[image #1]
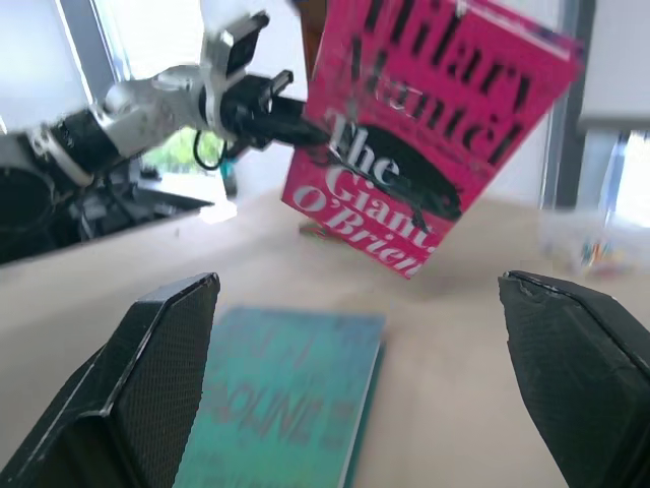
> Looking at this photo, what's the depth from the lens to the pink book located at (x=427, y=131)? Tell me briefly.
Depth: 31.0 centimetres.
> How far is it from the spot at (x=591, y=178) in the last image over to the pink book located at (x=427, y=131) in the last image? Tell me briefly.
Close to 66.7 centimetres.
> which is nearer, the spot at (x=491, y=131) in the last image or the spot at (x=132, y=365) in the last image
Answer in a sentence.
The closer one is the spot at (x=132, y=365) in the last image.
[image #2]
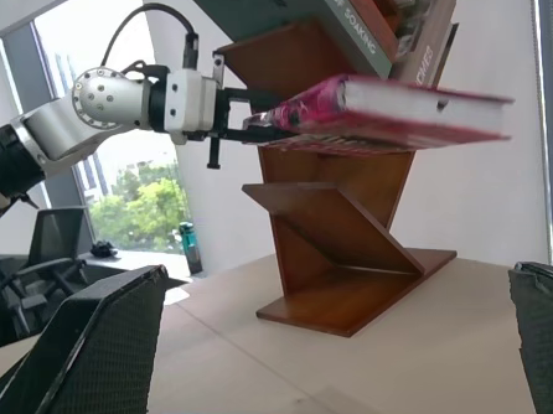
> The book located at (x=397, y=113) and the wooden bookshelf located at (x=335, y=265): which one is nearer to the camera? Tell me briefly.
The book.
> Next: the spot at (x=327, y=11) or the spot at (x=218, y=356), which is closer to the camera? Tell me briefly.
The spot at (x=327, y=11), it seems.
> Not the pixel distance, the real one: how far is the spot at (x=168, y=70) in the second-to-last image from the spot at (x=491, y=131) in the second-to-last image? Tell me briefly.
Just about 31.5 centimetres.
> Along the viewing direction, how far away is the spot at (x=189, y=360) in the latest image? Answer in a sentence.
The depth is 58.2 centimetres.
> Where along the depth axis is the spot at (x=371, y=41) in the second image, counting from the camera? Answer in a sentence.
It's roughly 55.0 centimetres from the lens.
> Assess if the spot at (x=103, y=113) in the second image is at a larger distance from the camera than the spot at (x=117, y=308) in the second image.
yes
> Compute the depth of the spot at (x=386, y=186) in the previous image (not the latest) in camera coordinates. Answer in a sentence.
Its depth is about 35.4 centimetres.
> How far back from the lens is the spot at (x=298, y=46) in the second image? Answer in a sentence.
I'd estimate 54.5 centimetres.
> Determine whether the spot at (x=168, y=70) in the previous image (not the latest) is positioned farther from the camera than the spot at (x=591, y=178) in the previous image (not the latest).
no
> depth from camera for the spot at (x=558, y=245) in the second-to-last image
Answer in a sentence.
The depth is 48.6 centimetres.
